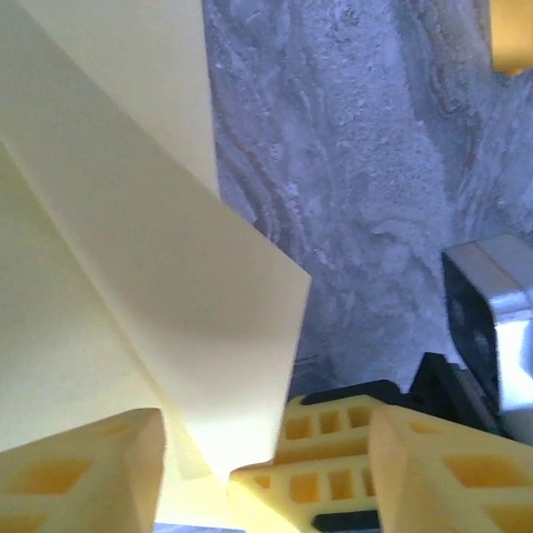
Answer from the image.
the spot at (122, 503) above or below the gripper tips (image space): below
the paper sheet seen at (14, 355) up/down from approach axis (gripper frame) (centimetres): up 0.6
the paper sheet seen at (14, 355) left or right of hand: left
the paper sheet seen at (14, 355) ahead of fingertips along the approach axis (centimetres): 1.7
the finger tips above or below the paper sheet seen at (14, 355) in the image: below
